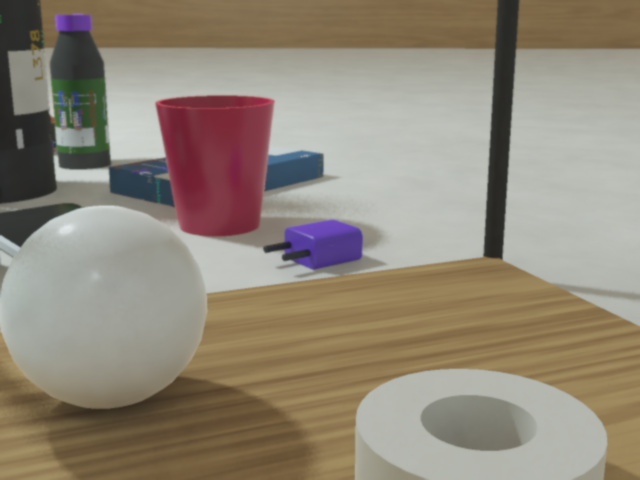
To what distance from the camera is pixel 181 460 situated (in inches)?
9.64

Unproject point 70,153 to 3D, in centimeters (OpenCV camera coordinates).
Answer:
(-22.2, -7.7, 73.4)

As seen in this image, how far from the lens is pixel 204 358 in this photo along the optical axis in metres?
0.315

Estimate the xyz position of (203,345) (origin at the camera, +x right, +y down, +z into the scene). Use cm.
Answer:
(-4.6, 4.2, 32.7)

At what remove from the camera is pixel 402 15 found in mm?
2686

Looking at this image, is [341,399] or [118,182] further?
[118,182]

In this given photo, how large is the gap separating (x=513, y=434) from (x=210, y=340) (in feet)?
0.449

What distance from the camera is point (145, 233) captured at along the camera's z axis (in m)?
0.259

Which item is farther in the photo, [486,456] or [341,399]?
[341,399]

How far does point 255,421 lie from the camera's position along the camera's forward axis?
0.878 feet

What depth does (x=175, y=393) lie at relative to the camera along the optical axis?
11.30 inches

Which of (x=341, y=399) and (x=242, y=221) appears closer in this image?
(x=341, y=399)

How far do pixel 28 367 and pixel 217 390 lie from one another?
6.6 cm

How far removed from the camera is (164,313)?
9.90 inches

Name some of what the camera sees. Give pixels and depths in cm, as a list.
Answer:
- cup (216, 160): 50.6 cm
- charger (320, 244): 45.5 cm

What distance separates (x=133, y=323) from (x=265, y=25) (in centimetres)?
257.7

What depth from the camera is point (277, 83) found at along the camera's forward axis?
1535mm

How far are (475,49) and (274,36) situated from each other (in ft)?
2.159
